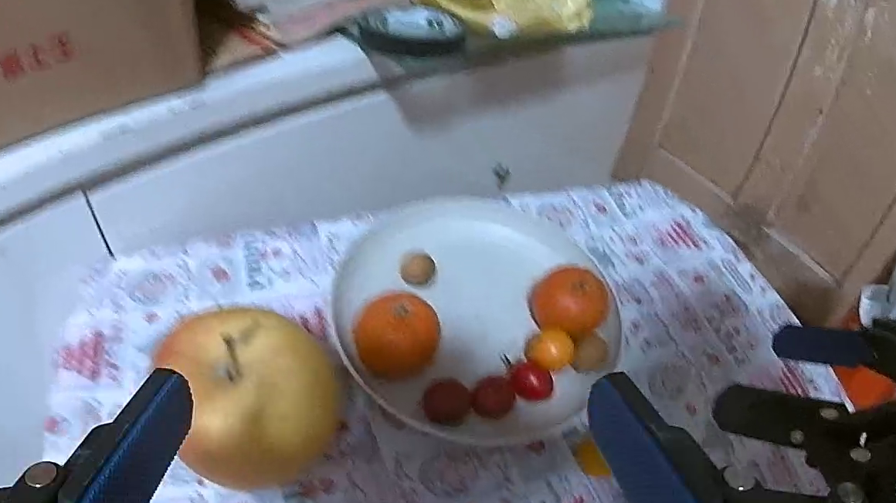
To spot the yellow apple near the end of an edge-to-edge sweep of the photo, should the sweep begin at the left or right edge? right
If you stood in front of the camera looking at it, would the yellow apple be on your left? no
